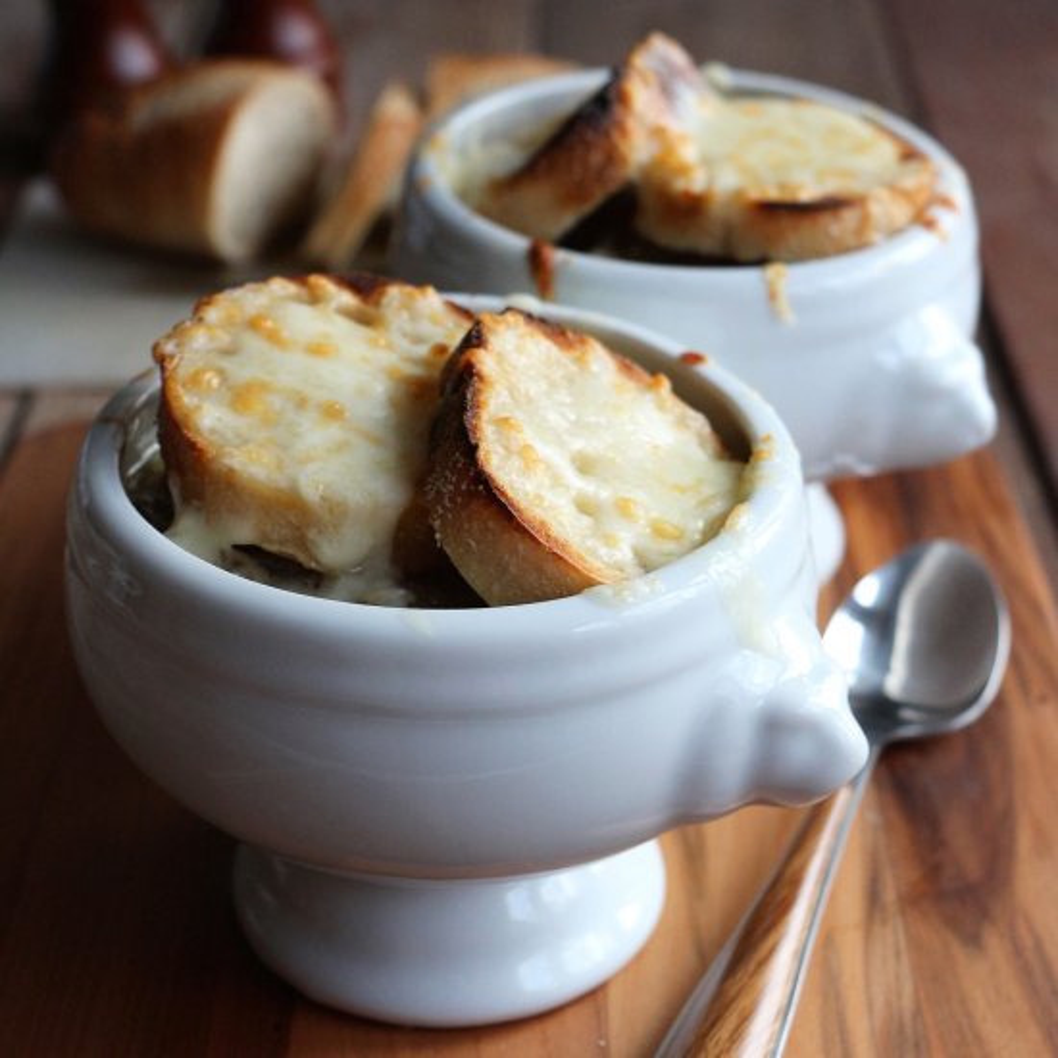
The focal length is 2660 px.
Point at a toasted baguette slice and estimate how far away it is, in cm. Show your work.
Pixel: (568, 464)
Opposite edges: (437, 418), (722, 522)
Span in the image = √((722 − 437)² + (522 − 418)²) = 303 px
Actual span ≈ 5.0 cm
Depth = focal length × actual span ÷ span in the image = 2660 × 5.0 ÷ 303 = 43.9 cm
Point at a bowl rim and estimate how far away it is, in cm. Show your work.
Pixel: (422, 622)
Opposite edges: (75, 541), (803, 495)
Span in the image = √((803 − 75)² + (541 − 495)²) = 729 px
Actual span ≈ 11.6 cm
Depth = focal length × actual span ÷ span in the image = 2660 × 11.6 ÷ 729 = 42.3 cm
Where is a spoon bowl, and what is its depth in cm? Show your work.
Pixel: (922, 643)
Opposite edges: (881, 741), (960, 547)
Span in the image = √((960 − 881)² + (741 − 547)²) = 209 px
Actual span ≈ 4.4 cm
Depth = focal length × actual span ÷ span in the image = 2660 × 4.4 ÷ 209 = 56.0 cm
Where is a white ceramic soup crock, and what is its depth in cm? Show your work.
Pixel: (460, 730)
Opposite edges: (120, 741), (853, 724)
Span in the image = √((853 − 120)² + (741 − 724)²) = 733 px
Actual span ≈ 11.7 cm
Depth = focal length × actual span ÷ span in the image = 2660 × 11.7 ÷ 733 = 42.5 cm
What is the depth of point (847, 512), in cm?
62.9
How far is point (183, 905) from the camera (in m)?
0.484
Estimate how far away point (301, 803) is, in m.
0.422
